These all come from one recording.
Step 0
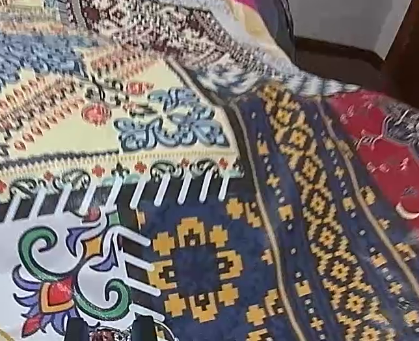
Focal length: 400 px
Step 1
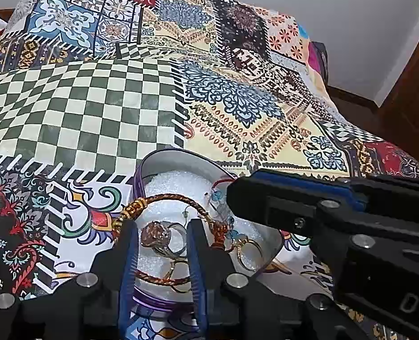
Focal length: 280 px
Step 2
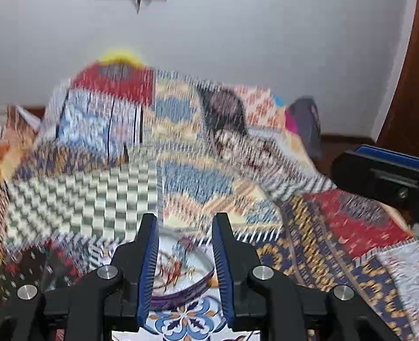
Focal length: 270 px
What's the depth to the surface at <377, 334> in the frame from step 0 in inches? Approximately 6.5 inches
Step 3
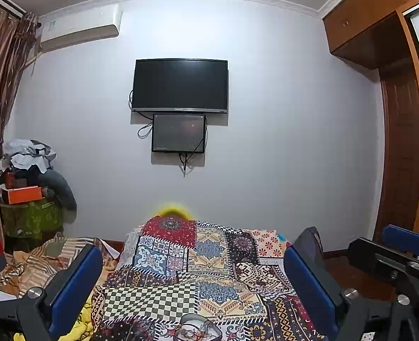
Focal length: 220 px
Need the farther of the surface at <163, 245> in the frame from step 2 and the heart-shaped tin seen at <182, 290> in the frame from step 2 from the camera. The surface at <163, 245> in the frame from step 2
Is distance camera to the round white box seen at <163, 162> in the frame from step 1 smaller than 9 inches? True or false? True
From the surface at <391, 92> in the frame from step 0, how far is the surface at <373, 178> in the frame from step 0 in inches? Approximately 78.0 inches
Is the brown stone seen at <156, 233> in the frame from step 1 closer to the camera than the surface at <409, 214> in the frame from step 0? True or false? True
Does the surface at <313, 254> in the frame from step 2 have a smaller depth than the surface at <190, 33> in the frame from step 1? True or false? True
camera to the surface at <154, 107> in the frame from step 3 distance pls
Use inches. Approximately 61.6 inches
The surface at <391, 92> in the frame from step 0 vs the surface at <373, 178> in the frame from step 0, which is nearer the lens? The surface at <373, 178> in the frame from step 0
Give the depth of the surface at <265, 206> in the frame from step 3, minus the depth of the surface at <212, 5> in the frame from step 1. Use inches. 46.0 inches
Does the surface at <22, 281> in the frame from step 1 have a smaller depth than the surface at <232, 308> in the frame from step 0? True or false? True
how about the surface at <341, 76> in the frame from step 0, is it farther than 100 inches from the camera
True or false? False
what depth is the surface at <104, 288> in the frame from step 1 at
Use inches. Approximately 2.9 inches
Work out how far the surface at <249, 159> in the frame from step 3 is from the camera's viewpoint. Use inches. Approximately 67.5 inches
